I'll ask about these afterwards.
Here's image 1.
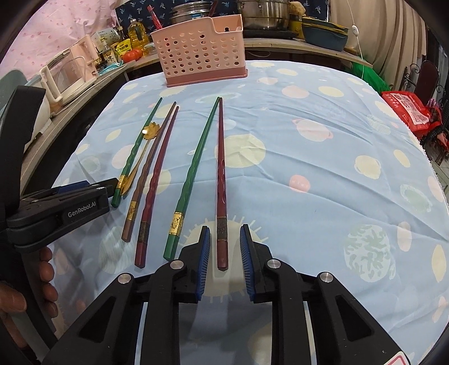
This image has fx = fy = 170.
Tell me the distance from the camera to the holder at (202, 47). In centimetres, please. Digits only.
25.8

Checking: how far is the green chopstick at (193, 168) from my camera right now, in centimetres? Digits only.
17.1

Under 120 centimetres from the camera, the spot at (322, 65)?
Yes.

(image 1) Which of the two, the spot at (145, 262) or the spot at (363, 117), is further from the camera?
spot at (363, 117)

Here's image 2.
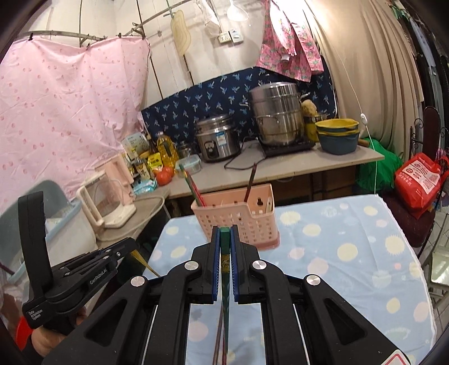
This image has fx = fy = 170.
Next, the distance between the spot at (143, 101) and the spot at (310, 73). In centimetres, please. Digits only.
129.2

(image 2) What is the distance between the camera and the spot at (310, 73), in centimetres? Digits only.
82.2

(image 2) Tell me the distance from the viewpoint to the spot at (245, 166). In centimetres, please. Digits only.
86.9

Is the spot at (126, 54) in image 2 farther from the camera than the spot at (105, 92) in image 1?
Yes.

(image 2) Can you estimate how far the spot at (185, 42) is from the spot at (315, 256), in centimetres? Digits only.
128.5

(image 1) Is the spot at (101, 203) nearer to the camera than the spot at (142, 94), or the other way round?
spot at (101, 203)

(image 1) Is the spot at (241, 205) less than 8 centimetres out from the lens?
No.

